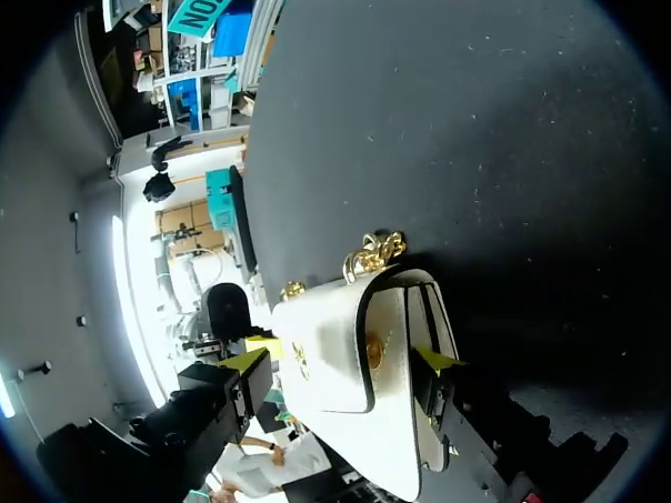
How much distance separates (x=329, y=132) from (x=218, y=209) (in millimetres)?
1341

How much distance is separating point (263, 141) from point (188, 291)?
7.382ft

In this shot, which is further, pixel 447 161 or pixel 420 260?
pixel 420 260

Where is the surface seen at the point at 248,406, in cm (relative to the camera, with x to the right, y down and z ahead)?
(-3.6, 6.3, 7.6)

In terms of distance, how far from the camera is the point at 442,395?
64 mm

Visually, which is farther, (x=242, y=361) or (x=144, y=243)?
(x=144, y=243)

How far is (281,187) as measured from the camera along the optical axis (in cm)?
31.0

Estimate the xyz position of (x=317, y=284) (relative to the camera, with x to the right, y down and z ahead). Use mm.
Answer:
(-21, 37, 261)

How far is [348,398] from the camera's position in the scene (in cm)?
9.7

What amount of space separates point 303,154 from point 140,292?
134.98 inches

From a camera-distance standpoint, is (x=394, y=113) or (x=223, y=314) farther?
(x=223, y=314)

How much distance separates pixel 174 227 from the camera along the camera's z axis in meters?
2.701

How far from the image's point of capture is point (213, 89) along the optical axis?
2119 mm

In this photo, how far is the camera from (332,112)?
0.156 meters

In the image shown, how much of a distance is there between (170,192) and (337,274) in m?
3.065

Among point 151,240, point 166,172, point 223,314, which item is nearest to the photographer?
point 223,314

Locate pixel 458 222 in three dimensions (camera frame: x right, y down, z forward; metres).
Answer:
(0.052, -0.013, 0.089)

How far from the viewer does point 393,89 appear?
0.099 metres

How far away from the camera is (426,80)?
80 mm

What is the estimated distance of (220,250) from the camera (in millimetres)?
2649

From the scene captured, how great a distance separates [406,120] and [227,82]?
2.624 meters

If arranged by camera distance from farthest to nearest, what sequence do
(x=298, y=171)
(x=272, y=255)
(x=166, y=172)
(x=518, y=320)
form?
(x=166, y=172) → (x=272, y=255) → (x=298, y=171) → (x=518, y=320)

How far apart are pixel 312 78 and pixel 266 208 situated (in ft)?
0.963
